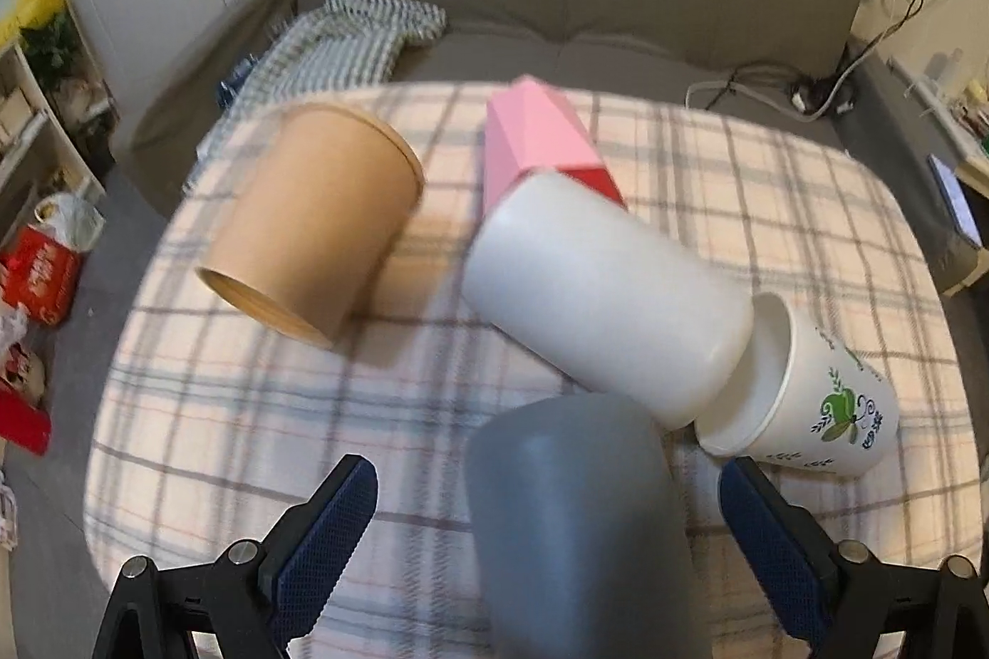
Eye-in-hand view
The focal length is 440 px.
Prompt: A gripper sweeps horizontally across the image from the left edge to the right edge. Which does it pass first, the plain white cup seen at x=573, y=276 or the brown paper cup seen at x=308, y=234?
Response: the brown paper cup

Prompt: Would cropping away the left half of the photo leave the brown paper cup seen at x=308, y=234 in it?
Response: no

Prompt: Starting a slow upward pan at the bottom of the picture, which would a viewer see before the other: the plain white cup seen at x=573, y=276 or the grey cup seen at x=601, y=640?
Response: the grey cup

